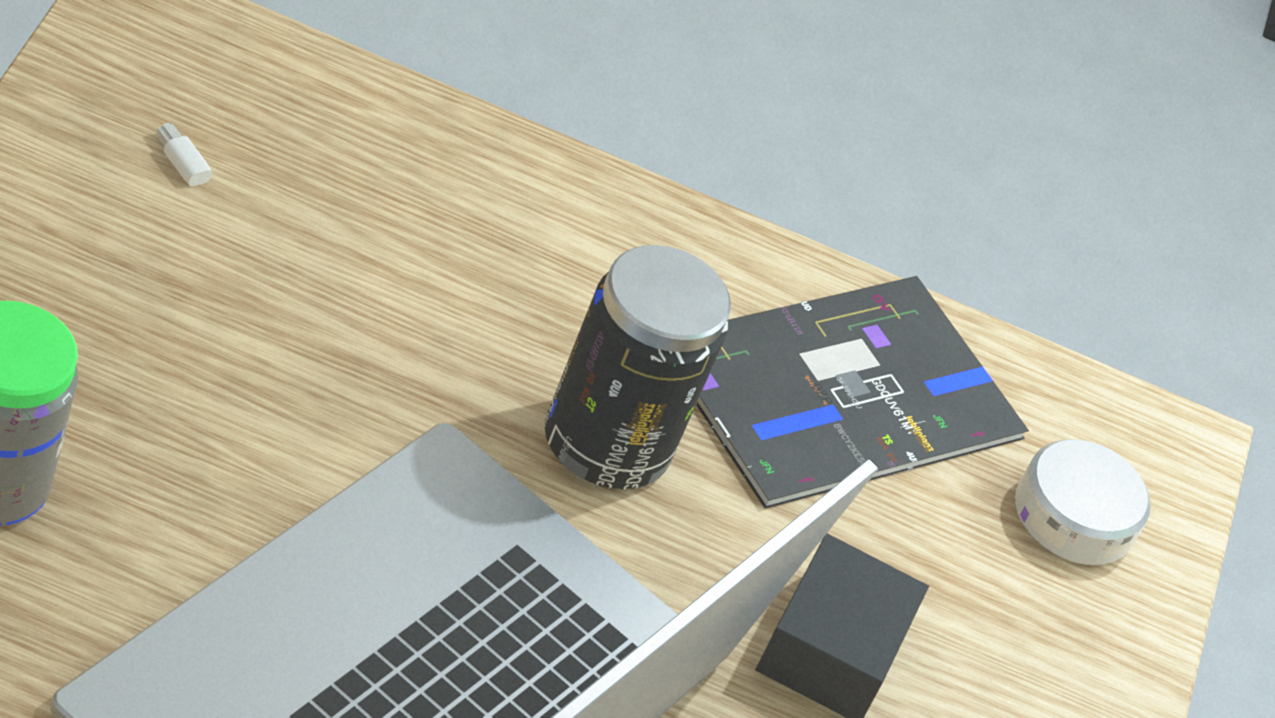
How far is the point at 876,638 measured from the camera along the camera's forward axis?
6.934 ft

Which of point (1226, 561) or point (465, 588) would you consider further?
point (1226, 561)

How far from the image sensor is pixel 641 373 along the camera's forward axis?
2.11 meters

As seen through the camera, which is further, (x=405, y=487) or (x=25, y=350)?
(x=405, y=487)

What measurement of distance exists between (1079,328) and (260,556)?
4.722 feet

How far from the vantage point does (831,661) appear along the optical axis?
2.10m

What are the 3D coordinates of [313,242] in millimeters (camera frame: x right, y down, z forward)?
(-212, -76, 2269)

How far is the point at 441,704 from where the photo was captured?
2.03 metres

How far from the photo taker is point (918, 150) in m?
3.45

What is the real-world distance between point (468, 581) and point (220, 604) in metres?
0.16

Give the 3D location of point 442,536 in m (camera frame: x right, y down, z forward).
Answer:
(-0.119, 0.108, 2.114)

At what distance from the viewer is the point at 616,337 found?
6.909 feet

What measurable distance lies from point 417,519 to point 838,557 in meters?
0.26

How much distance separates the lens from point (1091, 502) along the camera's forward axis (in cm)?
225.8

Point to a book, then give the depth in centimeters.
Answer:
(850, 391), 230.2 centimeters

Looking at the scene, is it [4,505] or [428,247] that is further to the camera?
[428,247]

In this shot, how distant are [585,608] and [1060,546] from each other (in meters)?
0.34

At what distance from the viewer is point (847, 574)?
2.14 m

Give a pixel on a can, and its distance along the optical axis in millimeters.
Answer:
[1082,502], 2256 millimeters
